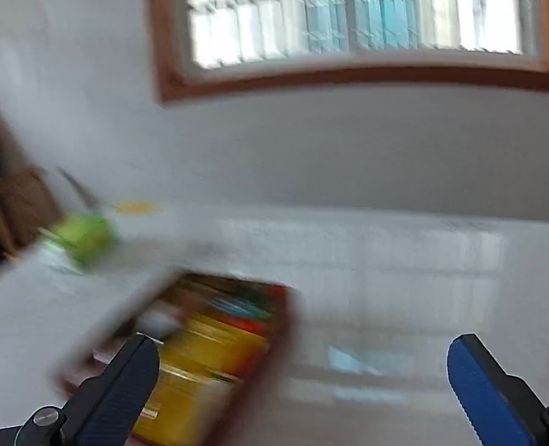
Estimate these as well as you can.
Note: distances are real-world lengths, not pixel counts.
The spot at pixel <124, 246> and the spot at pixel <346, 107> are 85 cm apart.
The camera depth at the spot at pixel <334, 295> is 48 cm.
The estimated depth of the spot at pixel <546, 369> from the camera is 29 cm.
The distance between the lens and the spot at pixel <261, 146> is 135 cm.
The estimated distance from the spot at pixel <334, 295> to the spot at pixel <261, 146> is 96 cm.
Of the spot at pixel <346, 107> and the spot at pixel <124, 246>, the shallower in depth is the spot at pixel <124, 246>.
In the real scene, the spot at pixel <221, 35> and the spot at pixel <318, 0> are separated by 44 cm, point to point.
